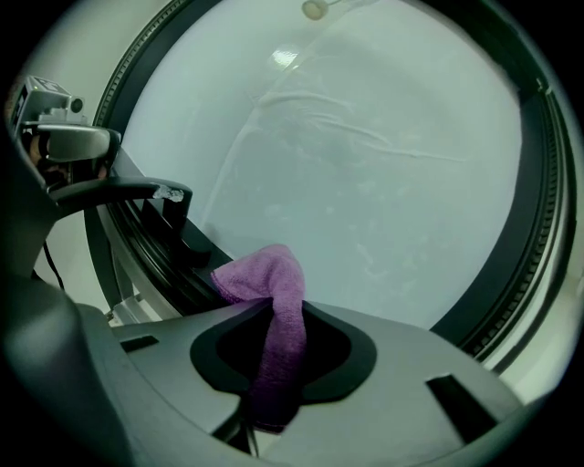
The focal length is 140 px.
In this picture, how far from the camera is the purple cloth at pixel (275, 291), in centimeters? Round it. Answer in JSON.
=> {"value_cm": 10}
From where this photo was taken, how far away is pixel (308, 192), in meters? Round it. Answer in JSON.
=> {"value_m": 0.13}
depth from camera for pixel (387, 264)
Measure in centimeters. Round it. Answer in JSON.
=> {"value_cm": 13}
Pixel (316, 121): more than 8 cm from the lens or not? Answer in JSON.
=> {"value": true}
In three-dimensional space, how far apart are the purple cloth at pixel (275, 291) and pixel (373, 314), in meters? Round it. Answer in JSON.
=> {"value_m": 0.15}
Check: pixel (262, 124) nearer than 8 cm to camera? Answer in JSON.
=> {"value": false}
